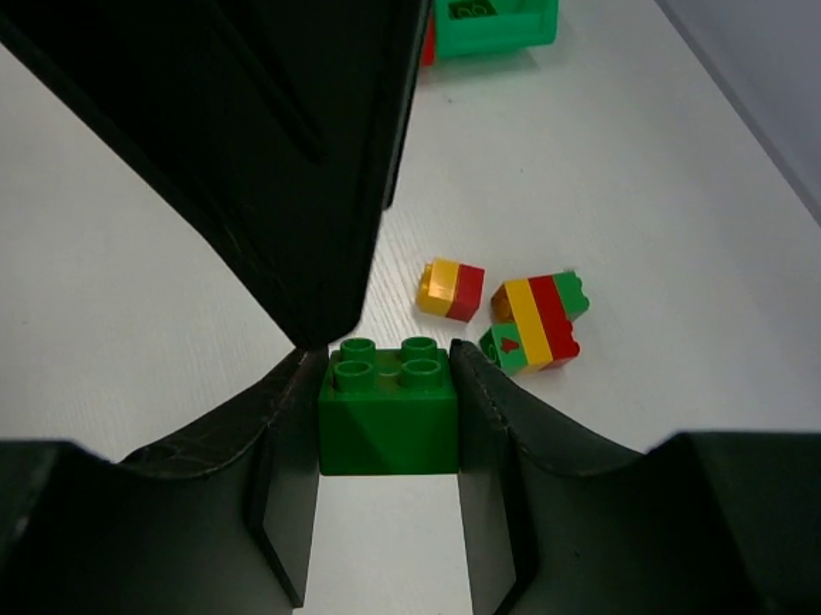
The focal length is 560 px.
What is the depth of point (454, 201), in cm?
46.4
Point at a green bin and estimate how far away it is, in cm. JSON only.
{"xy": [499, 0], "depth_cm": 56.0}
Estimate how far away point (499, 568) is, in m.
0.08
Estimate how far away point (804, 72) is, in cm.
52.3
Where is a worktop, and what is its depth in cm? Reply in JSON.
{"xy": [678, 220], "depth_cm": 48.5}
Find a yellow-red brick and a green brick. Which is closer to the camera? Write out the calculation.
Yellow-red brick: pixel (451, 288), depth: about 39.7 cm
Green brick: pixel (386, 430), depth: about 12.4 cm
Comparison: 12.4 < 39.7
Closer to the camera: green brick
